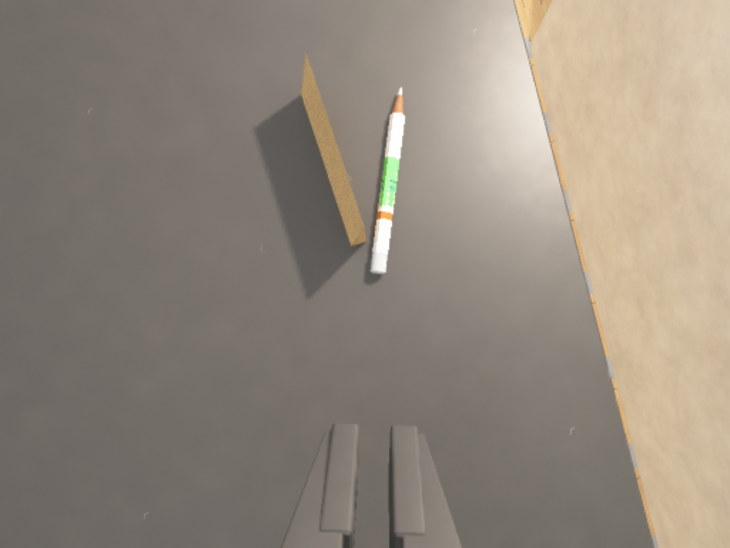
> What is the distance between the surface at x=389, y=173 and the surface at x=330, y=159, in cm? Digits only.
4
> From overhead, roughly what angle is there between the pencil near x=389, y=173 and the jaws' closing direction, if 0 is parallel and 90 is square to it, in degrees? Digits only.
84
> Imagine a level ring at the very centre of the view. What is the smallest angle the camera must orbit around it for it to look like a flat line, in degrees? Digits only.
82
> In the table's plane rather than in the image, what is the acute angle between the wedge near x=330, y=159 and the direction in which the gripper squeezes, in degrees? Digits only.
70
